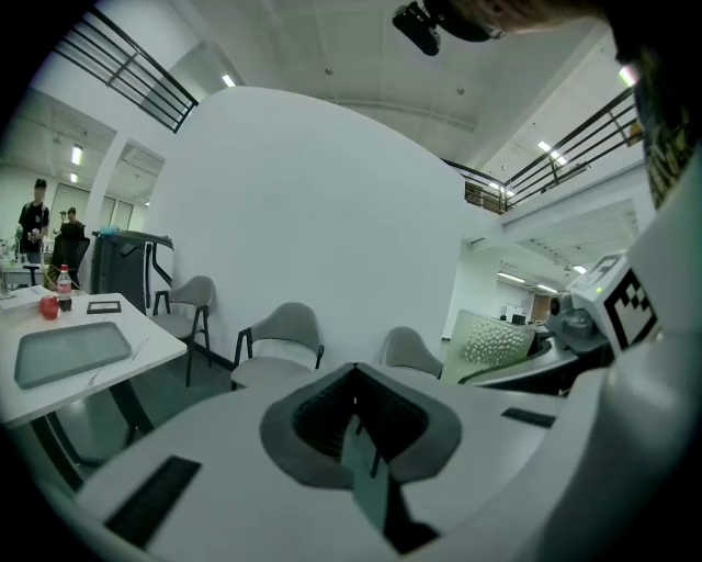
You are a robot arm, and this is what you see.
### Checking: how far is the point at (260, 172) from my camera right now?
1166mm

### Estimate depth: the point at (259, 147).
1169mm

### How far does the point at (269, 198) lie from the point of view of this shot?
1158mm

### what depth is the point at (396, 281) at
1076mm

